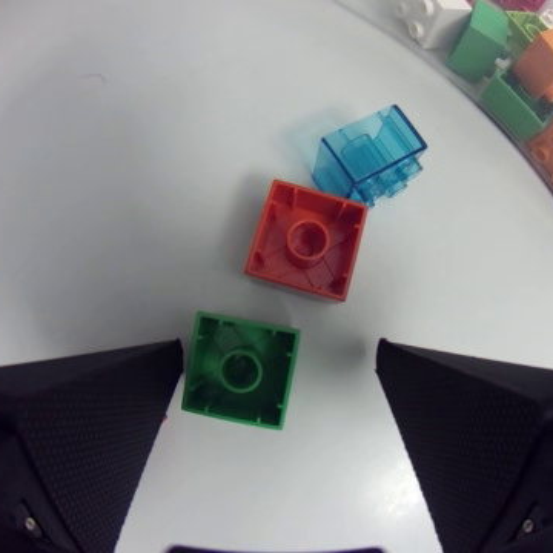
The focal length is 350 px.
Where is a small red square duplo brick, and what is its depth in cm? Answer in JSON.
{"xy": [309, 228], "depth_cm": 11.0}
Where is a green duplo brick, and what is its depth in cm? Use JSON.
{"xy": [480, 46], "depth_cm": 11.2}
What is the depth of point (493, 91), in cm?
12.4
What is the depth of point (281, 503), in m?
0.111
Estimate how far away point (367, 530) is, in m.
0.108
